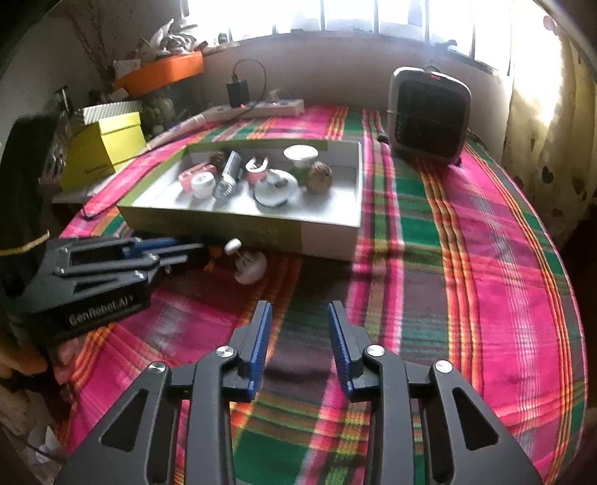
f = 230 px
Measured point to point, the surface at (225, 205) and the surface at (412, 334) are 20.3 cm apart.
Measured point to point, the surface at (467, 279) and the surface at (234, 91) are 56.9 cm apart.
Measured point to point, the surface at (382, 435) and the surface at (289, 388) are 8.1 cm apart.
